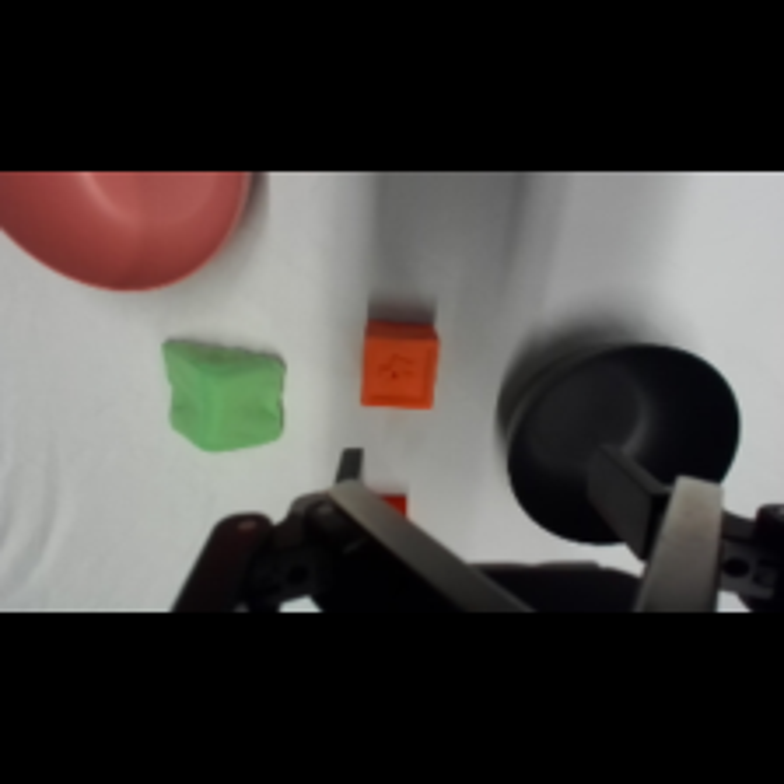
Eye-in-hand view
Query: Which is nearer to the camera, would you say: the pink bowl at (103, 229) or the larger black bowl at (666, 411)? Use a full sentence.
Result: In the depth comparison of the pink bowl at (103, 229) and the larger black bowl at (666, 411), the closer one is the pink bowl.
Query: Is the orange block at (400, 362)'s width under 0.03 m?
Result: no
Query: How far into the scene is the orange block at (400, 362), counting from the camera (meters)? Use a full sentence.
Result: The depth of the orange block at (400, 362) is 0.31 m.
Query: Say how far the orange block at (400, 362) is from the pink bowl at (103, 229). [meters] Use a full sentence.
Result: The Euclidean distance from the orange block at (400, 362) to the pink bowl at (103, 229) measures 0.24 m.
